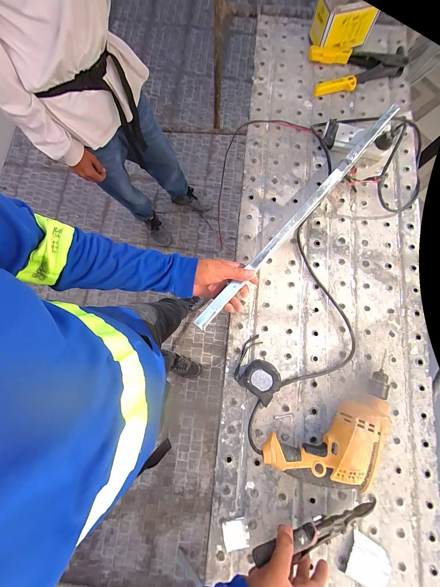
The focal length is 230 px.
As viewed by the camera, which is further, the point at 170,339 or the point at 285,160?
the point at 170,339

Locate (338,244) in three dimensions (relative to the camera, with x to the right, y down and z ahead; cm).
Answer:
(26.7, -11.1, 51.5)

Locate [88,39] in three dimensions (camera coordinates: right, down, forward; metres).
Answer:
(-0.293, -0.566, 0.510)

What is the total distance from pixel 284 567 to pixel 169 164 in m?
1.251

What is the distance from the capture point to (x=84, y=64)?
54.1 centimetres

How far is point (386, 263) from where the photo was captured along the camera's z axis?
50.8cm

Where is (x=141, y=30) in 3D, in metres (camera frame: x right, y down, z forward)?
(-0.636, -2.131, 1.853)

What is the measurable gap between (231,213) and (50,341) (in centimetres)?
150.2

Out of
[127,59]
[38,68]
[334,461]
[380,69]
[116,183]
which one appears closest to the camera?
[334,461]

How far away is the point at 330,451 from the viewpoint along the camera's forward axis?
383 millimetres

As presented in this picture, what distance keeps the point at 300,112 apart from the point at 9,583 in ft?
2.756

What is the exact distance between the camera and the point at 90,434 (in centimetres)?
20.6

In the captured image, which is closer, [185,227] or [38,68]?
[38,68]

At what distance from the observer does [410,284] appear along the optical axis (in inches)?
19.55

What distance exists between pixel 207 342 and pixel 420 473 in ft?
3.411

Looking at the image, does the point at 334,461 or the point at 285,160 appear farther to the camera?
the point at 285,160

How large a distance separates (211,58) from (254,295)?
2193mm

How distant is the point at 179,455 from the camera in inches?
47.57

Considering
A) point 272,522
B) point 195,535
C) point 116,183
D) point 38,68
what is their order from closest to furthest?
point 272,522 < point 38,68 < point 116,183 < point 195,535

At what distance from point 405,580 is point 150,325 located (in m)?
0.675

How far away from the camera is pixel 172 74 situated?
6.066 ft

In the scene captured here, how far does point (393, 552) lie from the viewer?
1.318 feet

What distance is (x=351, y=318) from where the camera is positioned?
48.3cm
